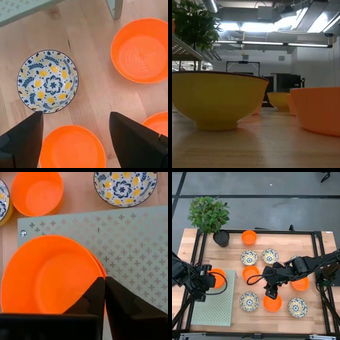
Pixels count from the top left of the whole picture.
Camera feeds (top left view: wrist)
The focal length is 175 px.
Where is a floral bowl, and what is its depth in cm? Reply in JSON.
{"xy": [48, 81], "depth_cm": 38.4}
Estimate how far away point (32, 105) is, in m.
0.34
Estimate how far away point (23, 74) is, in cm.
35.8
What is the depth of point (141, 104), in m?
0.34
